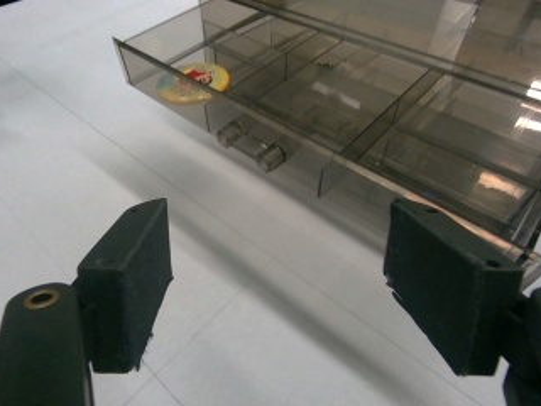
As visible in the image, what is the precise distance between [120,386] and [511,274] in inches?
6.85

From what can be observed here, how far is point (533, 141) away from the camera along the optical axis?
0.558ft

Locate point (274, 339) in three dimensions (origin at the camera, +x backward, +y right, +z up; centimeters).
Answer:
(-19.3, 0.2, -7.1)

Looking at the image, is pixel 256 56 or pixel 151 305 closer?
pixel 151 305

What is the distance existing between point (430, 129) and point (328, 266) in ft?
0.308

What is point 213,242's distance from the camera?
0.762 ft

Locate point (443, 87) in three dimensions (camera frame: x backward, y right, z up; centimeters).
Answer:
(-18.2, 8.3, 5.6)

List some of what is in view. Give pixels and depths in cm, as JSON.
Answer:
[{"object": "round sticker", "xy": [193, 82], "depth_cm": 17.7}, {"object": "small two-peg handle", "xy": [271, 158], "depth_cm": 16.2}]

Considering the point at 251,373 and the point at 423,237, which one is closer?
the point at 423,237

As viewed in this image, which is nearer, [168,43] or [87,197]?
[168,43]

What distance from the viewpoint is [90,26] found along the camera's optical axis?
0.443m

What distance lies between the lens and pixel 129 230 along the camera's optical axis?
3.15 inches

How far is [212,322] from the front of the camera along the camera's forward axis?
198mm

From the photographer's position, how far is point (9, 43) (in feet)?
1.347

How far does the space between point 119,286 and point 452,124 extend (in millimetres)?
178

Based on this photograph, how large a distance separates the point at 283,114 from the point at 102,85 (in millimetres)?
213

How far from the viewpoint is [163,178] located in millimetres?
270

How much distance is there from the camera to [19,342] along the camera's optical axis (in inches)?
2.04
